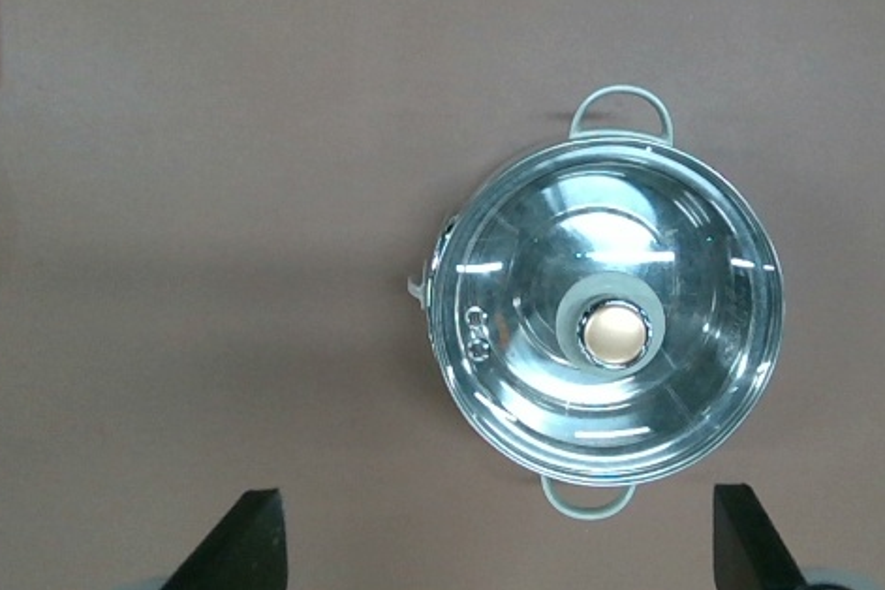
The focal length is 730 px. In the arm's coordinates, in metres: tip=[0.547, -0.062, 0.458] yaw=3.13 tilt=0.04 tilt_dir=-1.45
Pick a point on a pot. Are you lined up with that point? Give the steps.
Pot: pixel (604, 331)
Where the gripper would land: (532, 266)
Offset right in the picture ~ 0.046 m
Offset up in the picture ~ -0.023 m
Picture right, in the arm's axes = (cos(yaw), sin(yaw)) = (cos(3.13), sin(3.13)) = (-1.000, 0.012)
Picture up, in the arm's axes = (-sin(yaw), cos(yaw)) = (-0.012, -1.000)
Move = offset right * picture right + offset up * picture up = 0.046 * (-1.000, 0.012) + (-0.023) * (-0.012, -1.000) = (-0.046, 0.024) m
Goal = tip + move = (0.547, -0.062) + (-0.046, 0.024) = (0.501, -0.038) m
Length of the move = sqrt((-0.046)**2 + 0.024**2) = 0.052 m
Lined up (within 0.02 m)? 0.052 >= 0.02, so no
